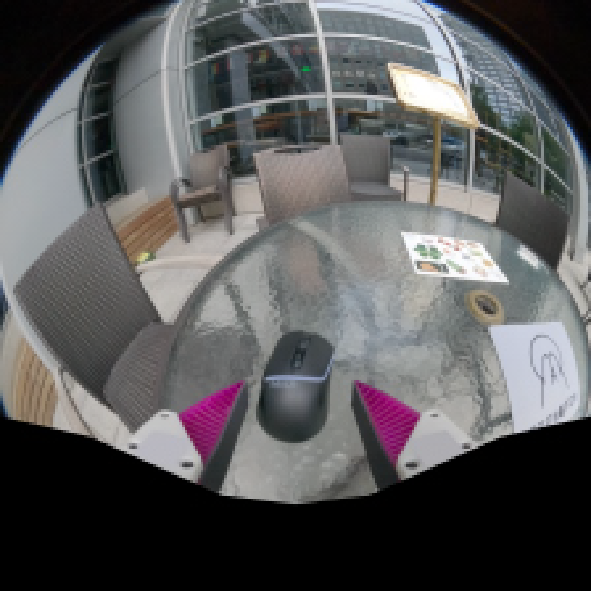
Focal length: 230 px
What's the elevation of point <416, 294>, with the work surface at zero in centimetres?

Its height is 0.0 centimetres.

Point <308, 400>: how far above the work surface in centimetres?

It's 3.0 centimetres up.

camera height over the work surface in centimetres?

It's 21.3 centimetres up.

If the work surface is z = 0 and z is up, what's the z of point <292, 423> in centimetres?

Its height is 2.3 centimetres.

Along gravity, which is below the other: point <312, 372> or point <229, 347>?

It's point <229, 347>.

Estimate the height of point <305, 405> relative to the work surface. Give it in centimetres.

Its height is 2.9 centimetres.

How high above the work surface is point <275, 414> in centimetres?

Its height is 2.7 centimetres.

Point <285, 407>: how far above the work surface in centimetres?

It's 3.0 centimetres up.

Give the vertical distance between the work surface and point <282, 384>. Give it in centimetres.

Its height is 3.7 centimetres.

